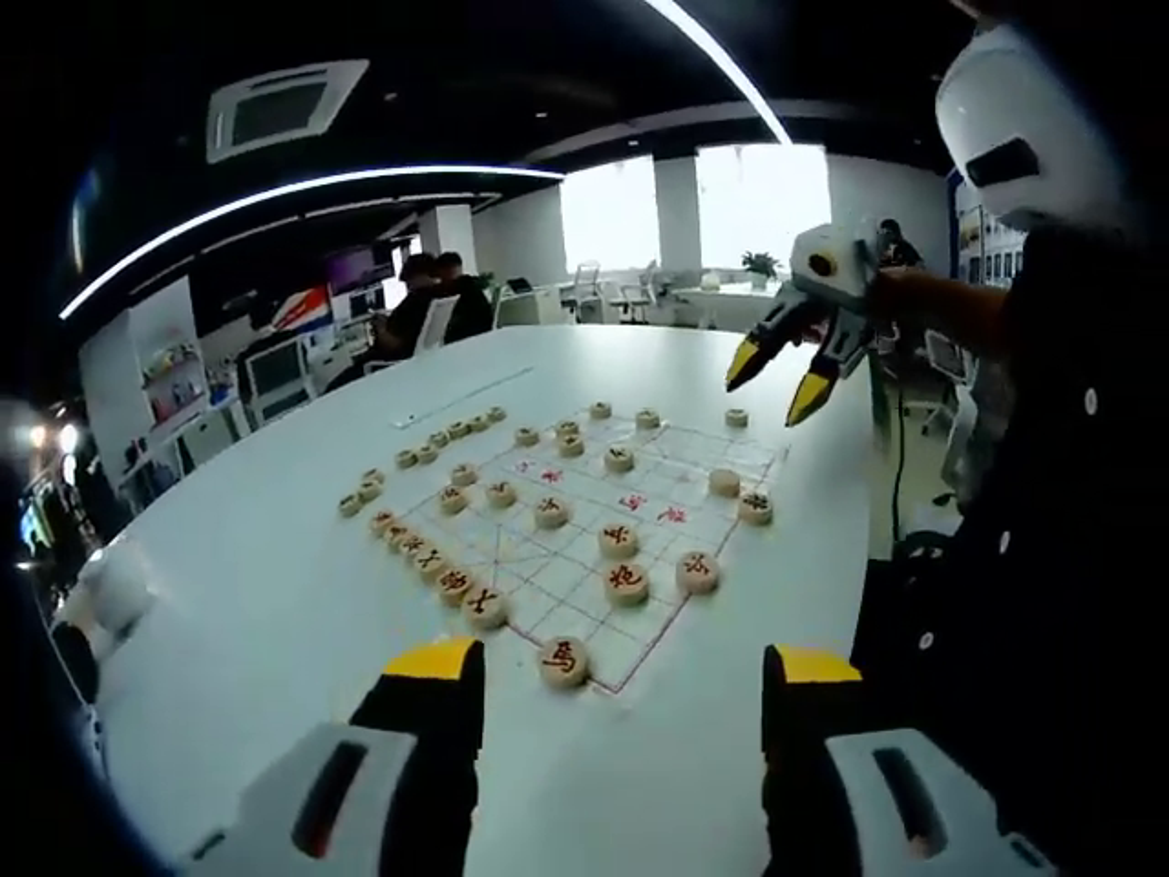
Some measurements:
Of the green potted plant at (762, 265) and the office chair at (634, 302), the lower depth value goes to the green potted plant.
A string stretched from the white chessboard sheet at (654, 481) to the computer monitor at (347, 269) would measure 331.0 cm.
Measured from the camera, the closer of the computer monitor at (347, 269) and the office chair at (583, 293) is the computer monitor.
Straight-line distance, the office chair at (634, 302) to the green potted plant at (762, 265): 190.4 cm.
